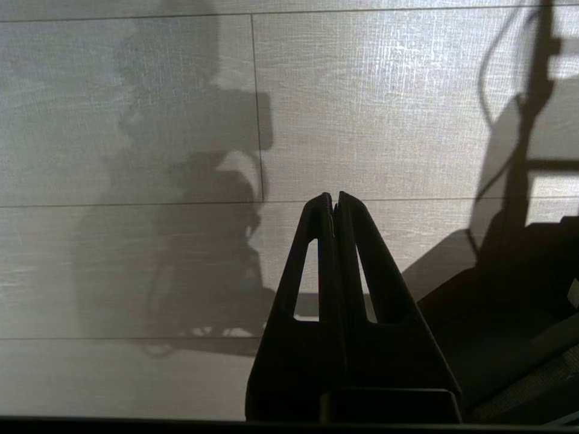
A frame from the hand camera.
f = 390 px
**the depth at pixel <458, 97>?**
About 40.1 cm.

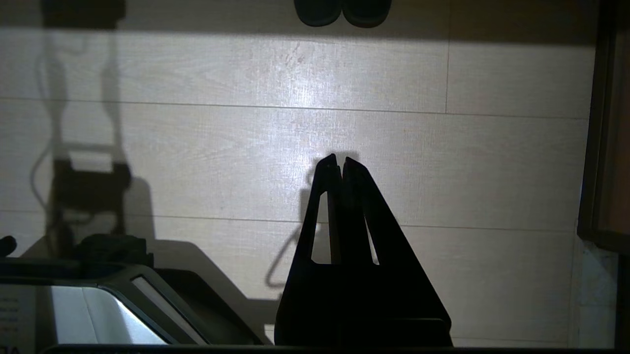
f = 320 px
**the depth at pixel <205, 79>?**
About 54.3 cm.

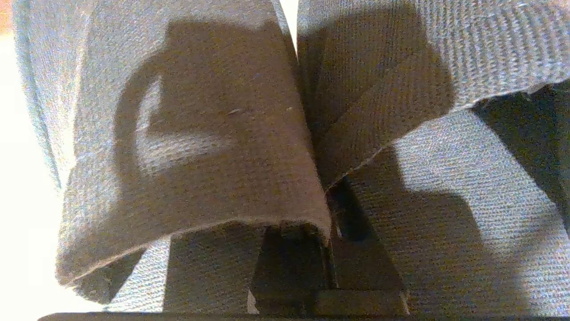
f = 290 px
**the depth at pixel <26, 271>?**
About 24.5 cm.

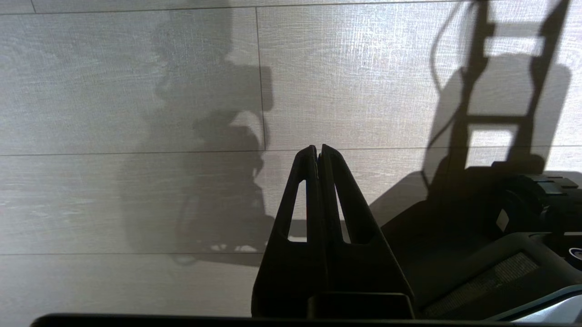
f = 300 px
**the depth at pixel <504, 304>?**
About 26.0 cm.

